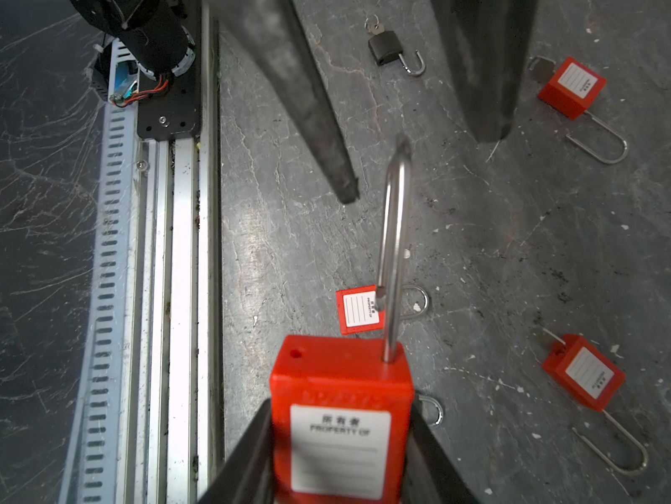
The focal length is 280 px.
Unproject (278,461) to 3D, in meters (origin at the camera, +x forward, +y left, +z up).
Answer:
(0.070, 0.014, -0.048)

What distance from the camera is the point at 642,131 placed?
0.293m

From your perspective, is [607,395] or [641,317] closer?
[607,395]

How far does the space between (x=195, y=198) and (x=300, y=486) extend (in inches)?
11.86

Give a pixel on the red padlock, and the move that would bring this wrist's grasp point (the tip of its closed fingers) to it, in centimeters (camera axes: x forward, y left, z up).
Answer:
(341, 374), offset (-1.7, -0.2, 1.9)

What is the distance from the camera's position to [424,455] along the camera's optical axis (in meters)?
0.067

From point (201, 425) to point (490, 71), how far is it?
0.328 metres

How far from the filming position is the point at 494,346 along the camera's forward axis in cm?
26.6

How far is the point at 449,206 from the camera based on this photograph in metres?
0.293

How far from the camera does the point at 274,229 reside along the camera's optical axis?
11.88 inches

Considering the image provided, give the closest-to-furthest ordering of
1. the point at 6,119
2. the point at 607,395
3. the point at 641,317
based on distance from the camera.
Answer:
the point at 607,395 < the point at 641,317 < the point at 6,119

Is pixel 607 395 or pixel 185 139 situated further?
pixel 185 139

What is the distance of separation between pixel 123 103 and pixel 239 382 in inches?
13.00

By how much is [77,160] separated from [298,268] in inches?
11.37

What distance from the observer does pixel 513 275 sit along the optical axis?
10.87 inches

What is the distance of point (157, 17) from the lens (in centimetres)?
28.7

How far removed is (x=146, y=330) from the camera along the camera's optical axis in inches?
11.38

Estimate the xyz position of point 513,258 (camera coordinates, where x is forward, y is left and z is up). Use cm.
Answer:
(27.9, -17.7, -0.6)

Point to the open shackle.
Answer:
(391, 244)
